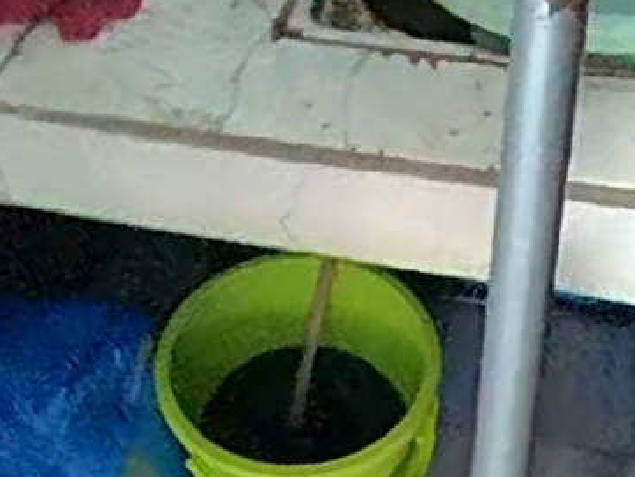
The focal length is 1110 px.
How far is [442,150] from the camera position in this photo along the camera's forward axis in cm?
74.9

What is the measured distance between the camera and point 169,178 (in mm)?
771

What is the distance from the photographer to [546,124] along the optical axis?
0.398 meters

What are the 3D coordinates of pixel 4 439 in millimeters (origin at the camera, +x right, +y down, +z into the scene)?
(-366, 234, 1291)

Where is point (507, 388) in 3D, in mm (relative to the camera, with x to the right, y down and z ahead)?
(77, 61, 451)

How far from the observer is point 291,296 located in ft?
4.678

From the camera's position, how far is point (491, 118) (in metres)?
0.757

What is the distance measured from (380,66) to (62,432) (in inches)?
27.71

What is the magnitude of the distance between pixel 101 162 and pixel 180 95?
0.074 metres

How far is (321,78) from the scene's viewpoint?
2.606 ft

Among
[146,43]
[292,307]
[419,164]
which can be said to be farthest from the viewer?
[292,307]

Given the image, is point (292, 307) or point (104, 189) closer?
point (104, 189)

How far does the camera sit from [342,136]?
75.9 cm

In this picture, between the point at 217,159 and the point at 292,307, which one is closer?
the point at 217,159

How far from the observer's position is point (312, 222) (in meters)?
0.791

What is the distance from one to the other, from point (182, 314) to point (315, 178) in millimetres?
604

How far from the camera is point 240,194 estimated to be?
77.8 centimetres

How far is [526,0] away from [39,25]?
0.542 m

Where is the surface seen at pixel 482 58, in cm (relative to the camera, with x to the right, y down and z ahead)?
(11.9, -12.9, 80.6)

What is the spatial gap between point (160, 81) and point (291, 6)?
0.134 metres

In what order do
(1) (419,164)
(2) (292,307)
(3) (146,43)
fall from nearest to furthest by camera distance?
(1) (419,164) < (3) (146,43) < (2) (292,307)

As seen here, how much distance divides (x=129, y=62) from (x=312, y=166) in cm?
17.2
